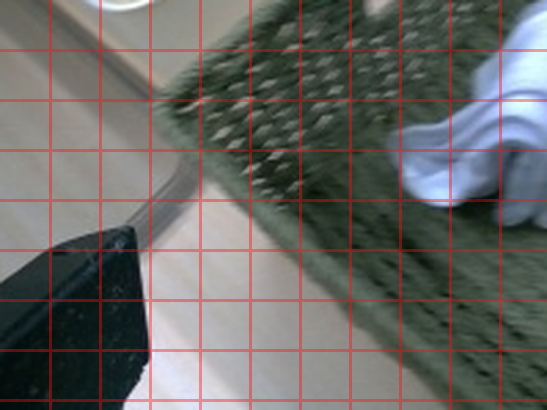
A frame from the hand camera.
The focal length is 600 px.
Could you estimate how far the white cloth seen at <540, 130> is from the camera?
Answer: About 20.1 cm
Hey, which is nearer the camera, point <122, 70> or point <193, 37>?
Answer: Point <193, 37>
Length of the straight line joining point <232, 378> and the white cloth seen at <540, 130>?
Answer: About 17.0 cm
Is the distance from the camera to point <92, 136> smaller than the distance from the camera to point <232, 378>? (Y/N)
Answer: N
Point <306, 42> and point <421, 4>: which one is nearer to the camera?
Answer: Point <306, 42>
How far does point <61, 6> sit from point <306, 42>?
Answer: About 23.7 cm
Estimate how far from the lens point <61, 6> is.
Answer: About 39.8 cm
